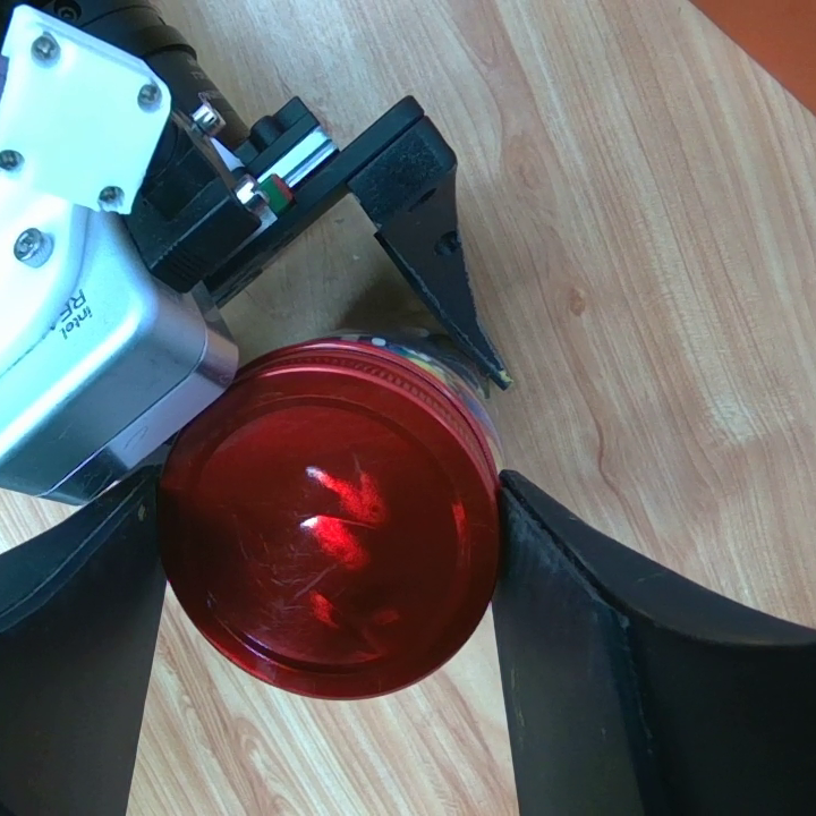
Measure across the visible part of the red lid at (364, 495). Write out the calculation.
Real size: about 6.3 cm
Edge pixels: (216, 647), (457, 401)
Apparent size = sqrt((457 - 216)^2 + (647 - 401)^2) = 344 px
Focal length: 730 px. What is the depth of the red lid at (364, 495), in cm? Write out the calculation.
Distance from the camera = focal length * real size / apparent size = 730 * 6.3 / 344 = 13.4 cm
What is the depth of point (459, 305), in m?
0.209
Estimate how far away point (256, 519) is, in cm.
12.8
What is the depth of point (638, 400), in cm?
25.2
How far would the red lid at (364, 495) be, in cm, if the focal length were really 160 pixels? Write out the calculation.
Distance from the camera = focal length * real size / apparent size = 160 * 6.3 / 344 = 2.9 cm
